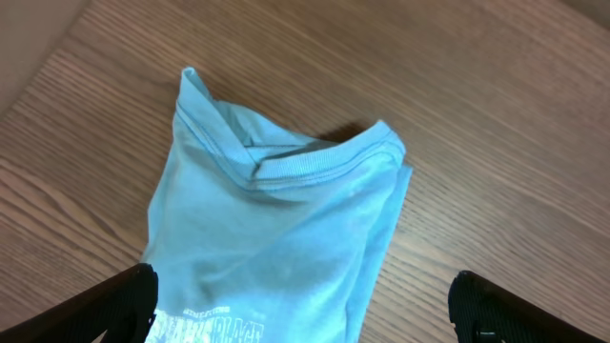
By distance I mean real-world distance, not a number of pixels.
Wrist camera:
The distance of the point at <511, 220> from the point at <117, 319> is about 11.5 inches.
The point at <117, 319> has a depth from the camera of 3.0 inches.
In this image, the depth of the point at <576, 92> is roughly 10.9 inches.
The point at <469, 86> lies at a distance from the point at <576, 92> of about 4.0 inches.
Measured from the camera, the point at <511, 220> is 10.4 inches away.
